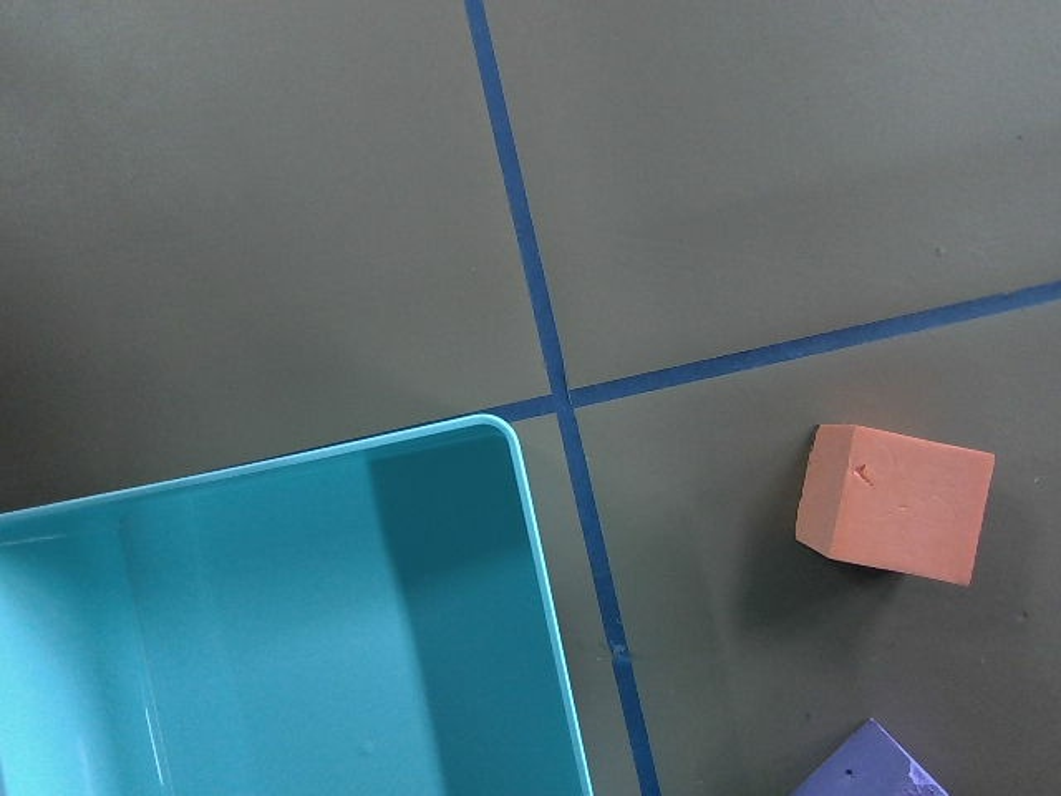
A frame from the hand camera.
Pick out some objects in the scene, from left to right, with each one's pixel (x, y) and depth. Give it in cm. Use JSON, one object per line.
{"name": "turquoise plastic bin", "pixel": [372, 617], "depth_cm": 41.1}
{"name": "orange cube", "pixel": [874, 498], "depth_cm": 34.3}

